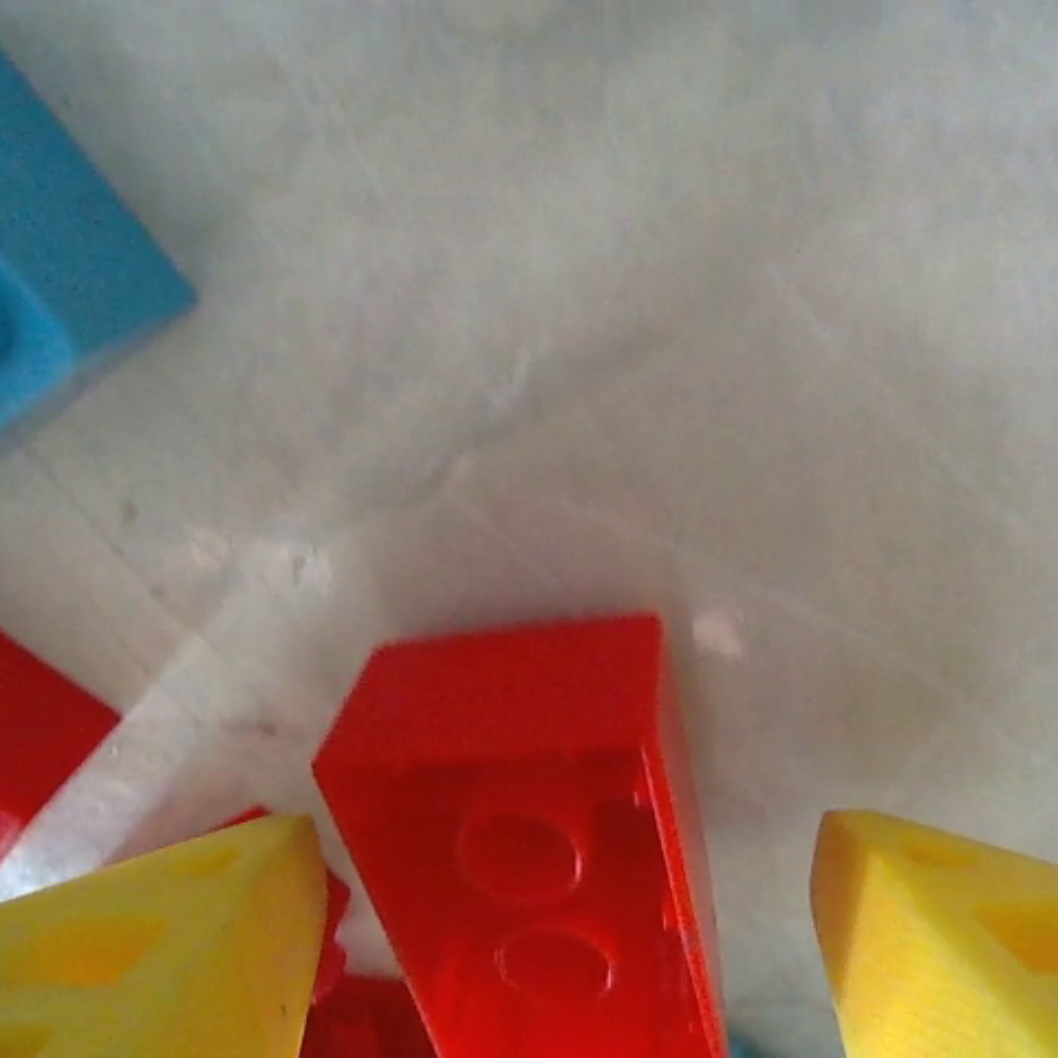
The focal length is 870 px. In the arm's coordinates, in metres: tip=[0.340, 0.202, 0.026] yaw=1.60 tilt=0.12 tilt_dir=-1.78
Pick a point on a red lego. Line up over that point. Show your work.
Red lego: pixel (501, 770)
Going straight down, the gripper lands at: (565, 858)
Error right in the picture ≈ -0.004 m
Error up in the picture ≈ 0.020 m
Picture right, in the arm's axes = (cos(yaw), sin(yaw)) = (cos(1.60), sin(1.60)) = (-0.029, 1.000)
Picture up, in the arm's axes = (-sin(yaw), cos(yaw)) = (-1.000, -0.029)
Move = error right × picture right + error up × picture up = -0.004 × (-0.029, 1.000) + 0.020 × (-1.000, -0.029) = (-0.020, -0.005) m
Target = tip + move = (0.340, 0.202) + (-0.020, -0.005) = (0.320, 0.197) m
Distance to move = √((-0.020)² + (-0.005)²) = 0.021 m
Lined up to begin with (within 0.02 m)? 0.021 ≥ 0.02, so no
